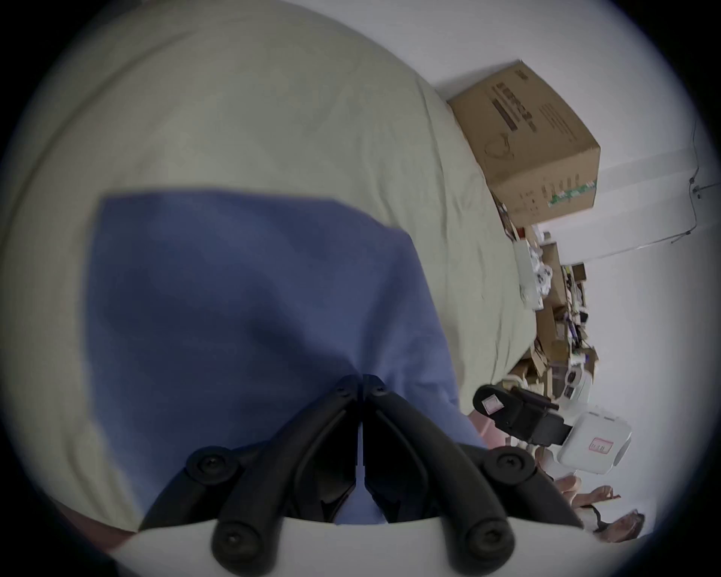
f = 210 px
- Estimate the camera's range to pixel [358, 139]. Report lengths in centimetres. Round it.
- It's about 21 centimetres away.
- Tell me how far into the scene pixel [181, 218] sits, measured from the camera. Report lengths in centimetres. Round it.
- 9 centimetres, roughly.
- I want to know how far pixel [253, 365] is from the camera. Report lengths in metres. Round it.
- 0.11 metres, roughly.
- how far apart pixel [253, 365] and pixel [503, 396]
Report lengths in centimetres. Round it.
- It comes to 24 centimetres.
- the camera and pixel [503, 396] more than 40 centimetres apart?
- Nope.
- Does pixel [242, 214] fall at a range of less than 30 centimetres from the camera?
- Yep.
